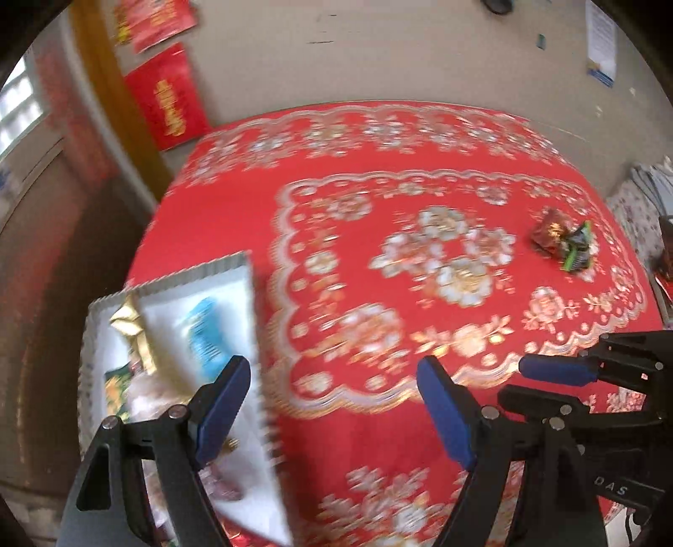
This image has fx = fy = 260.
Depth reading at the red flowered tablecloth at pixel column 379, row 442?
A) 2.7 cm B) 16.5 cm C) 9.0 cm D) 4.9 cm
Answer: B
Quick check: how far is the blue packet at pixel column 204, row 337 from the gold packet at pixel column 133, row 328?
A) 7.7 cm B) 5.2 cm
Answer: A
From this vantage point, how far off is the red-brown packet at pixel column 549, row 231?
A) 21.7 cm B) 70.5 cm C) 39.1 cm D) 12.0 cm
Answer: A
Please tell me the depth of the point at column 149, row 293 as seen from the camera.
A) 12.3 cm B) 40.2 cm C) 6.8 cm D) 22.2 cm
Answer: D
